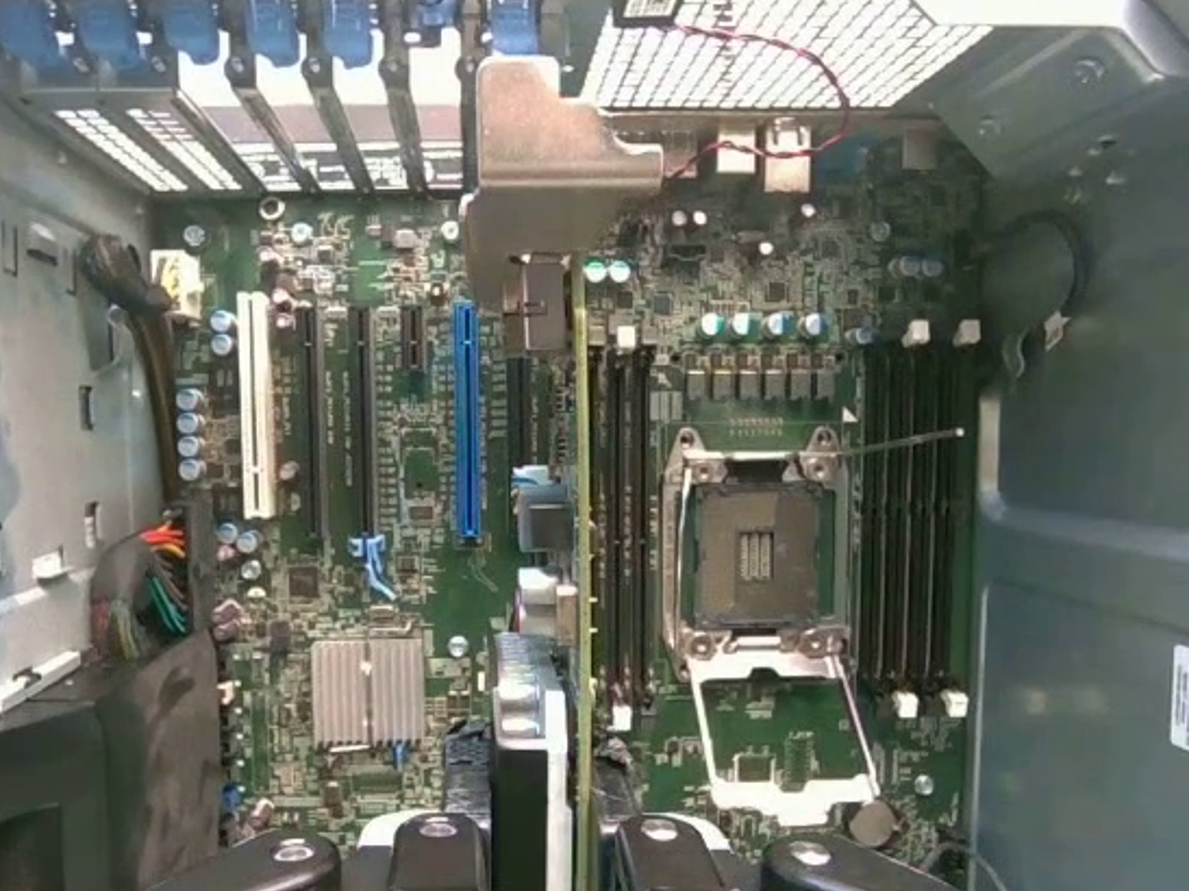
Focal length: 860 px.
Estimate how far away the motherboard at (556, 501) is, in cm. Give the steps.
Physical size ≈ 30.5 cm
Edges: (215, 506), (971, 497)
Size in pixels = √((971 − 215)² + (506 − 497)²) = 756 px
Distance from the camera = focal length × physical size / size in pixels = 860 × 30.5 / 756 = 34.7 cm
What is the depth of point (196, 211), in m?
0.331
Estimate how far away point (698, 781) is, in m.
0.354
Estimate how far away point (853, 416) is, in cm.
34.4
